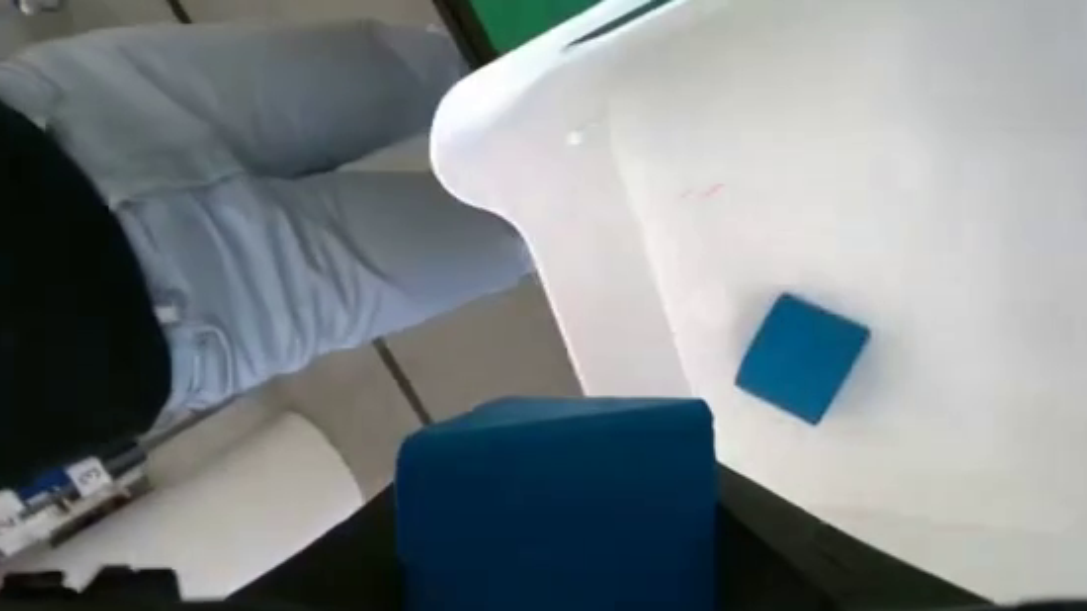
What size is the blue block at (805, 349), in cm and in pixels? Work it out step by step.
Physical span ≈ 3.5 cm
Opposite edges: (777, 406), (825, 310)
Apparent span = sqrt((825 - 777)^2 + (406 - 310)^2) = 107 px
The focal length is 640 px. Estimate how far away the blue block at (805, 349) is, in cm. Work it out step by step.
Distance = focal length * physical span / apparent span = 640 * 3.5 / 107 = 20.9 cm
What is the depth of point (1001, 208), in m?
0.166
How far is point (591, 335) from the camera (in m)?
0.218
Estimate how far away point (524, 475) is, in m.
0.069
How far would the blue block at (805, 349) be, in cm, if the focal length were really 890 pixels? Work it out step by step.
Distance = focal length * physical span / apparent span = 890 * 3.5 / 107 = 29.1 cm
